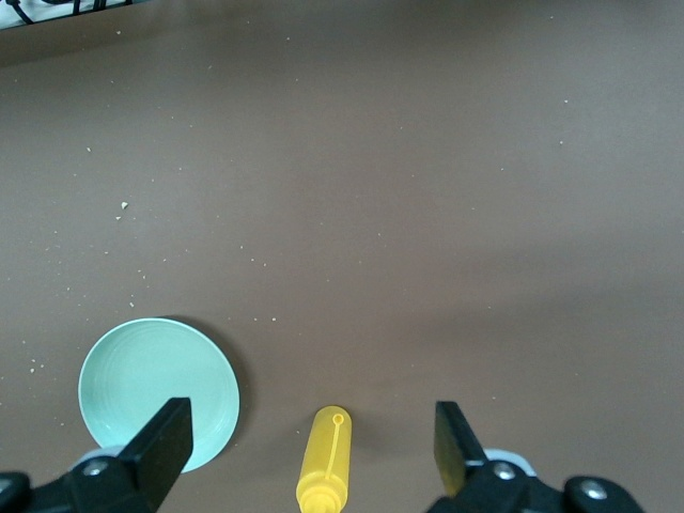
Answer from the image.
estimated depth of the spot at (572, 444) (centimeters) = 50.8
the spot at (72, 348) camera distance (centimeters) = 52.0
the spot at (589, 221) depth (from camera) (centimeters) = 47.9
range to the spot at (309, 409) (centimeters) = 51.7
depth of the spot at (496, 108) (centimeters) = 47.0
